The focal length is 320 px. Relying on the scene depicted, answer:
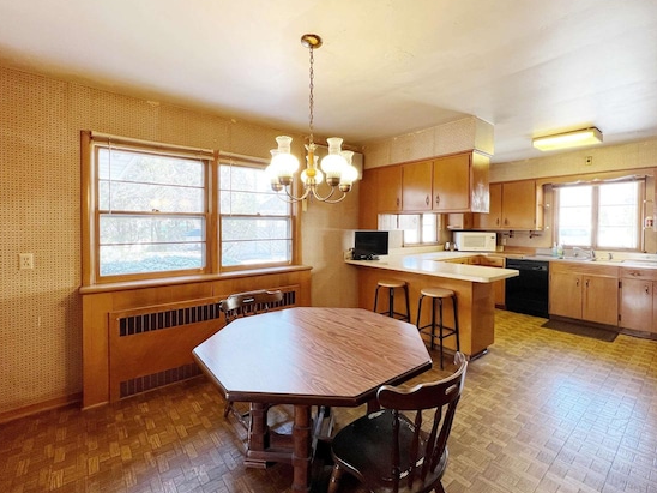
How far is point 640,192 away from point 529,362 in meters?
3.19

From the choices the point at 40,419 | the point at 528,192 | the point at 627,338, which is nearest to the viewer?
the point at 40,419

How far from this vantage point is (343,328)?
2.16 metres

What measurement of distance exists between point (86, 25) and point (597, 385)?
15.2 feet

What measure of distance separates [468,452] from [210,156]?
129 inches

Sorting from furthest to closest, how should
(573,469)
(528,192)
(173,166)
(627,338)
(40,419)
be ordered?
1. (528,192)
2. (627,338)
3. (173,166)
4. (40,419)
5. (573,469)

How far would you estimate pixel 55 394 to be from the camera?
2.68m

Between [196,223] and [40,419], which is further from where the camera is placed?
[196,223]

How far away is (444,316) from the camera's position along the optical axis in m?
3.60

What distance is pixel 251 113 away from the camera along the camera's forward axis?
10.5 ft

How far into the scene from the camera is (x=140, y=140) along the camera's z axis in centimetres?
283

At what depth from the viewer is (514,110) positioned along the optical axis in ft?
9.56

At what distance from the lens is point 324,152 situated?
413 cm

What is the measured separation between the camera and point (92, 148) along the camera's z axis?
8.84ft

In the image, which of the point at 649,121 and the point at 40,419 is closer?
the point at 40,419

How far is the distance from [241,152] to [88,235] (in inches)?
61.5

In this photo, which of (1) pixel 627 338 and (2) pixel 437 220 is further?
(2) pixel 437 220

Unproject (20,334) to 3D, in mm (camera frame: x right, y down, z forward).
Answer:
(-2273, 640, 2522)

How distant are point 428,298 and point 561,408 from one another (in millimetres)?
1595

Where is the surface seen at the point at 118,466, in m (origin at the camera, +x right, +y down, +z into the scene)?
(-1.24, 1.29, 2.02)

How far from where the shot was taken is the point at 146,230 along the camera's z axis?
3013 millimetres

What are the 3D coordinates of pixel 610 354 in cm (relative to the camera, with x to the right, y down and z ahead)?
(316, 120, 341)

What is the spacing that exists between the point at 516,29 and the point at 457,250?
15.3ft
